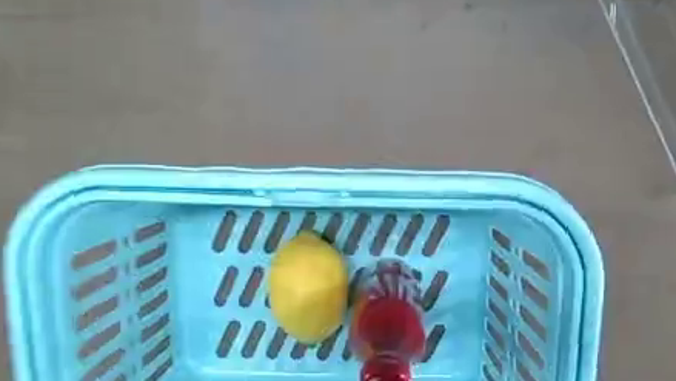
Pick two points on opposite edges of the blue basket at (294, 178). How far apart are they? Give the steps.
Physical size ≈ 32.3 cm
Edge pixels: (11, 364), (597, 370)
Apparent size = √((597 - 11)² + (370 - 364)²) = 586 px
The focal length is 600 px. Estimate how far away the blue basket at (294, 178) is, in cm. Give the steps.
Depth = focal length × physical size / apparent size = 600 × 32.3 / 586 = 33.1 cm
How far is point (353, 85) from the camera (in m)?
0.473
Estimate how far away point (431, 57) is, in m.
0.468
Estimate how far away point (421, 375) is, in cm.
51.5
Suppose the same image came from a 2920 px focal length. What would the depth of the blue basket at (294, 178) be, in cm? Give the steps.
Depth = focal length × physical size / apparent size = 2920 × 32.3 / 586 = 160.9 cm
